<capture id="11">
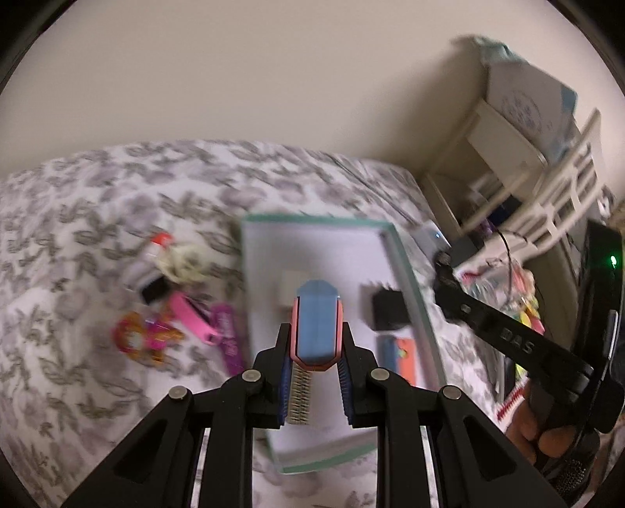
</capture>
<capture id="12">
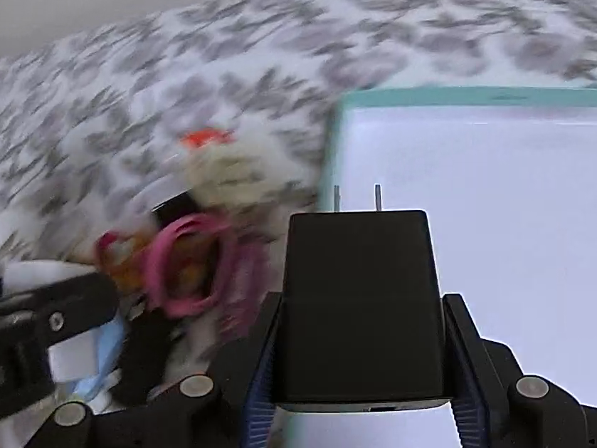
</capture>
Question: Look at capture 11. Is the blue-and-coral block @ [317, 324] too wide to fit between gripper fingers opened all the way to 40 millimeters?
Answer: no

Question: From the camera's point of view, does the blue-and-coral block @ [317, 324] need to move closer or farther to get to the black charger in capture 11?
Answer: farther

